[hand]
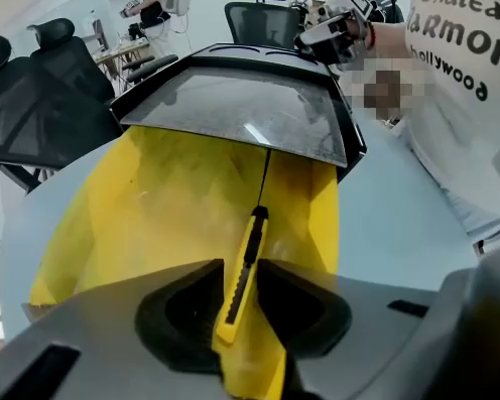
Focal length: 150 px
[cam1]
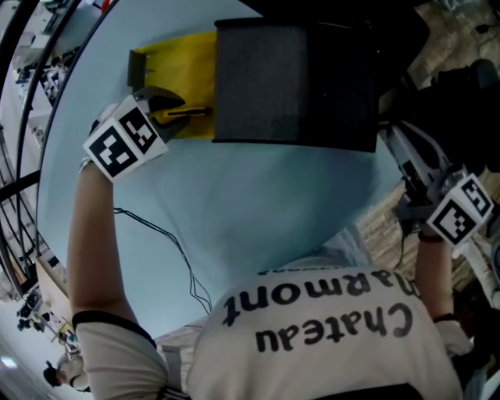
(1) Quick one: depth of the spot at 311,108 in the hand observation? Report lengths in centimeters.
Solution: 11.8 centimetres
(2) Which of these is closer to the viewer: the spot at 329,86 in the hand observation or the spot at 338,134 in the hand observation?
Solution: the spot at 338,134 in the hand observation
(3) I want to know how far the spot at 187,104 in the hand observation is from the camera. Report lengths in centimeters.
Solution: 11.9 centimetres
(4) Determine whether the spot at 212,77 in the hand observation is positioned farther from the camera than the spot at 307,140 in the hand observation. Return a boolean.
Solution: true
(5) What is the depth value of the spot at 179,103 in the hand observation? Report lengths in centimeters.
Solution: 11.3 centimetres
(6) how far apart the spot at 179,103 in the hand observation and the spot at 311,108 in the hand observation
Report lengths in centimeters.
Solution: 11.9 centimetres
